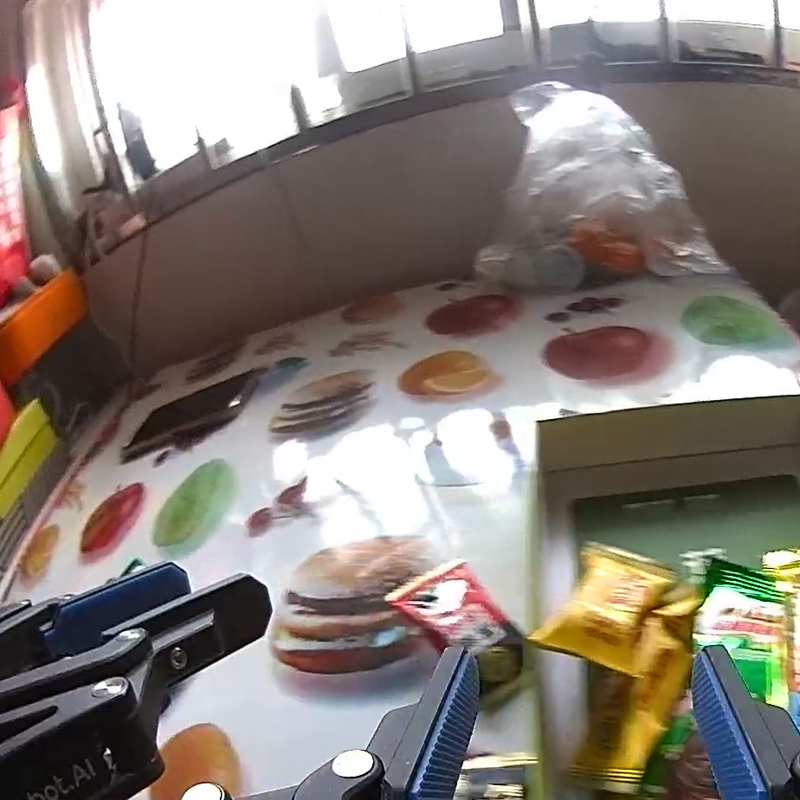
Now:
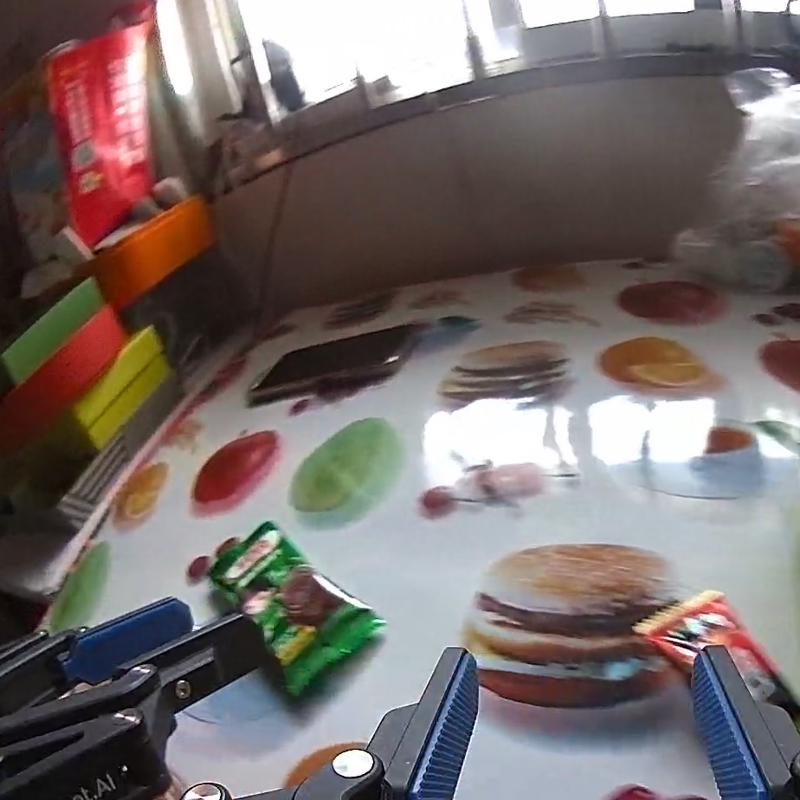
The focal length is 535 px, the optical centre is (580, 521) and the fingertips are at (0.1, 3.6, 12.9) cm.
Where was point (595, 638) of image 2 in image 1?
[371, 614]
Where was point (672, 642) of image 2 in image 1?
[415, 605]
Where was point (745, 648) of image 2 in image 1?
[479, 604]
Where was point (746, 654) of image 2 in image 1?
[481, 609]
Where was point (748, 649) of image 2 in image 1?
[482, 604]
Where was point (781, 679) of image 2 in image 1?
[514, 626]
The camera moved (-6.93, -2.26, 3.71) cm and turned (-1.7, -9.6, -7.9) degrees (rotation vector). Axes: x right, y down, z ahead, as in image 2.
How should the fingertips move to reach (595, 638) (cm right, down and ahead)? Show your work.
Same point in image 1: (371, 614)
Lens distortion: too large to triangulate
Estimated depth ≈ 21.5 cm
Right of the camera = (x - centre x) · depth / focal length = (595 - 580) · 21.5 / 535 = 0.6 cm
Down from the camera = (y - centre y) · depth / focal length = (638 - 521) · 21.5 / 535 = 4.7 cm
Offset = (right, down, depth) - fingertips = (0.6, 4.7, 21.5) - (0.1, 3.6, 12.9) = (0.5, 1.1, 8.6) cm
Between the fingers? no
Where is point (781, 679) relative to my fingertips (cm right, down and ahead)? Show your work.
Same point in image 1: (514, 626)
Lens distortion: too large to triangulate
Estimated depth ≈ 18.0 cm
Right of the camera ≈ 7.4 cm
Down from the camera ≈ 5.8 cm
Offset = (right, down, depth) - fingertips = (7.4, 5.8, 18.0) - (0.1, 3.6, 12.9) = (7.3, 2.2, 5.1) cm
Between the fingers? no
